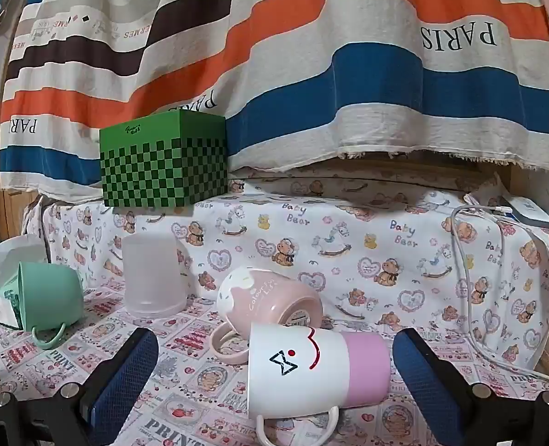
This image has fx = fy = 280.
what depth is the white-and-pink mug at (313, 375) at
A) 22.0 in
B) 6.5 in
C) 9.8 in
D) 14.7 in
B)
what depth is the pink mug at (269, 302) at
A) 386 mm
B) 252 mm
B)
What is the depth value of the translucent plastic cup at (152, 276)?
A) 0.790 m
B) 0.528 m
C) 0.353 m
C)
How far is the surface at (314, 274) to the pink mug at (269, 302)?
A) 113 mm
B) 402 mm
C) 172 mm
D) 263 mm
A)
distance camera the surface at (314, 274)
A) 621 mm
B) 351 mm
B)
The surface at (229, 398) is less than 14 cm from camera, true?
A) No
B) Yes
A)
